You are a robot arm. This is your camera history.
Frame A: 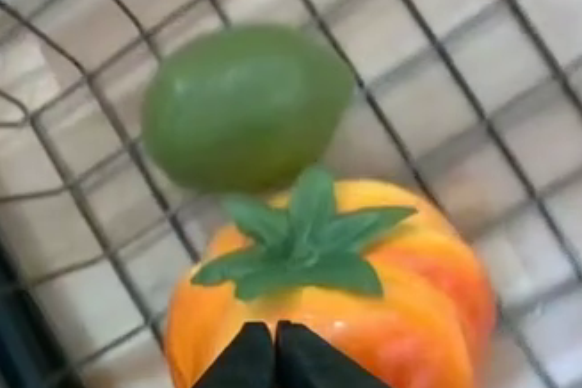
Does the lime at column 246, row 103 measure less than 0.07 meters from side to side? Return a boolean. true
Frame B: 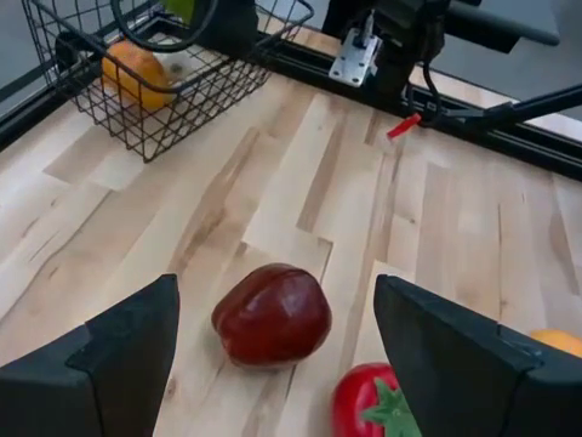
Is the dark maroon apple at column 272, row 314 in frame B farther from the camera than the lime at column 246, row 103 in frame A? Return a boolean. true
